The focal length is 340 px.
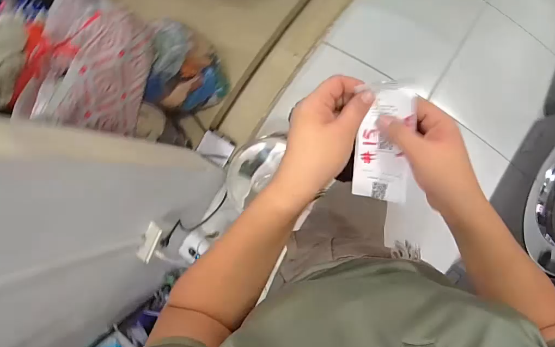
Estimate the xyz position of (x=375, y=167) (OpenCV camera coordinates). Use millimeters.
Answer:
(94, -7, 315)

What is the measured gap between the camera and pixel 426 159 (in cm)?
26.3

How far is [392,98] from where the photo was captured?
287mm

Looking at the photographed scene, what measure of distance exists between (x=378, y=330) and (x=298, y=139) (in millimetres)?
167

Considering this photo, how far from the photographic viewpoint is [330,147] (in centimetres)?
28.5

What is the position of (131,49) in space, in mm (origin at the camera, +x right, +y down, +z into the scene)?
(-418, -367, 850)

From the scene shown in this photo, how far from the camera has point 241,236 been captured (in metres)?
0.297

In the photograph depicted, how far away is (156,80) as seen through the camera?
1034mm

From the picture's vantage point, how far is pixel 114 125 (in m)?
0.885

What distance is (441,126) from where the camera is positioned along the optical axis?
0.264 m

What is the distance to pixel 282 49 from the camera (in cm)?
123.8

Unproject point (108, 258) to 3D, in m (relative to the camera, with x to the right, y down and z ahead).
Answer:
(-0.490, 0.217, 0.851)

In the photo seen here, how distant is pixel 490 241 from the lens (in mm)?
238

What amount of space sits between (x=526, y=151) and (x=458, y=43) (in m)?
0.506
